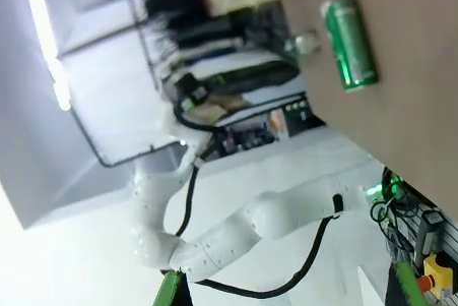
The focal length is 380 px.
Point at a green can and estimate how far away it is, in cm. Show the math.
Pixel: (341, 14)
Endpoints: (337, 0), (363, 87)
Size in pixels = √((363 - 337)² + (87 - 0)²) = 91 px
Real size ≈ 13.1 cm
Distance = focal length · real size / size in pixels = 380 · 13.1 / 91 = 54.7 cm
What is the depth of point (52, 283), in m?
1.736
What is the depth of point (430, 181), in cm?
45.4
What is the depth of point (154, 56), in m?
1.617
